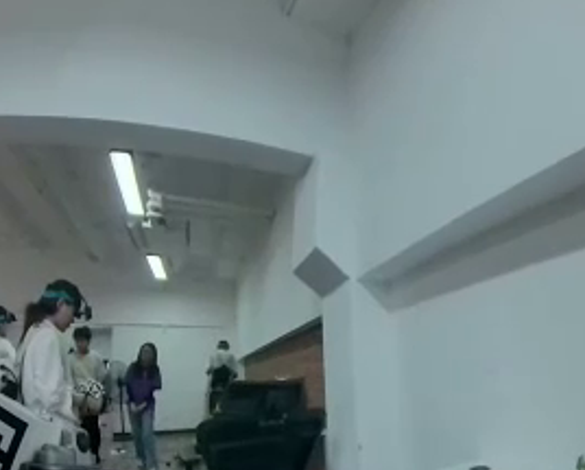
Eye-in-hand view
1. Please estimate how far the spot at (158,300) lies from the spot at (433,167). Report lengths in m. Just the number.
5.835
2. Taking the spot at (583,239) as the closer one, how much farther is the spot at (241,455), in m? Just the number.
0.561
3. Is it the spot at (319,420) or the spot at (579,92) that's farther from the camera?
spot at (319,420)
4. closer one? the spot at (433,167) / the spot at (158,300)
spot at (433,167)
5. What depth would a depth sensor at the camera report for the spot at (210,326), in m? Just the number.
5.875
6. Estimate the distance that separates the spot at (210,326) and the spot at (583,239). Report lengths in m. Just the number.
5.918
